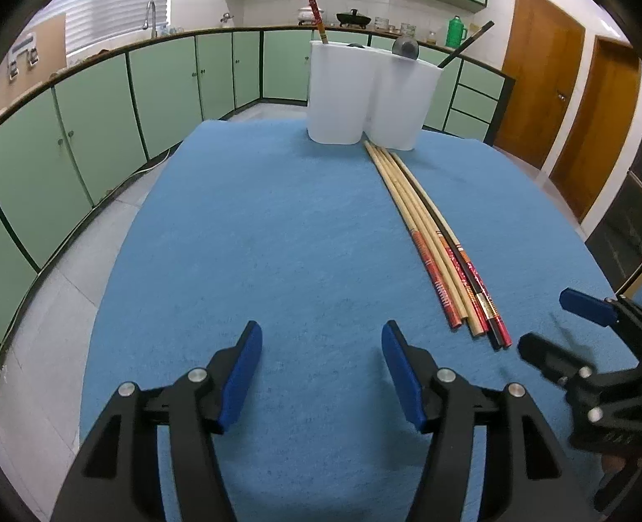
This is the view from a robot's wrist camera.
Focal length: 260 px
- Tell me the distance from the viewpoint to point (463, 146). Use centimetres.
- 35.5 cm.
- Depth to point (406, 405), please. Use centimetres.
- About 7.5 cm from the camera.
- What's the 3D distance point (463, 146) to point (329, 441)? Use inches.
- Somewhere around 17.7 in.
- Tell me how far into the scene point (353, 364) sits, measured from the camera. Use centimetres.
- About 12.4 cm from the camera.
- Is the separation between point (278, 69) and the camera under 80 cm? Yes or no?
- No.
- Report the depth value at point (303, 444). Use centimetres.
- 9.5 cm, roughly.
